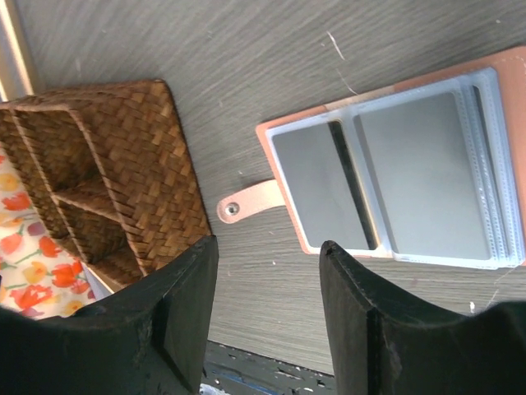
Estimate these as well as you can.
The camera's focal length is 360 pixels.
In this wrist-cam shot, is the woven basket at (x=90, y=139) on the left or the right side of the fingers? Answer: Should be left.
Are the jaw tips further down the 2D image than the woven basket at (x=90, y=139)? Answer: Yes.
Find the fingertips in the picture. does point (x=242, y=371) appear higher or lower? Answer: In the picture, point (x=242, y=371) appears lower than the fingertips.
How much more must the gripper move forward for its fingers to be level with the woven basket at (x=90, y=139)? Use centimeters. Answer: Something like 11.3 cm.
